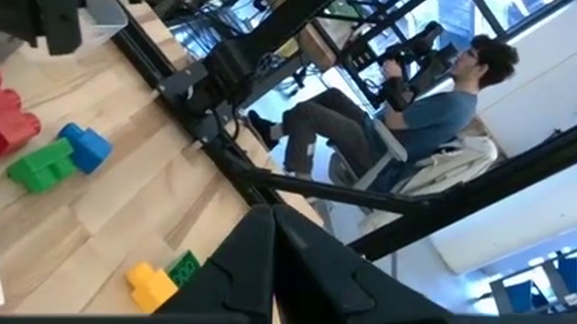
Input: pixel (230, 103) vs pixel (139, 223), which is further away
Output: Pixel (230, 103).
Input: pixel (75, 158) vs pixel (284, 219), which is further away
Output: Pixel (75, 158).
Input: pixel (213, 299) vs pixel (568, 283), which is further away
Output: Pixel (568, 283).
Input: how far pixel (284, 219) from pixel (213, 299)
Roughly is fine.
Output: About 4 cm.
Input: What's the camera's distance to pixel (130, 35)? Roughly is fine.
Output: About 72 cm.
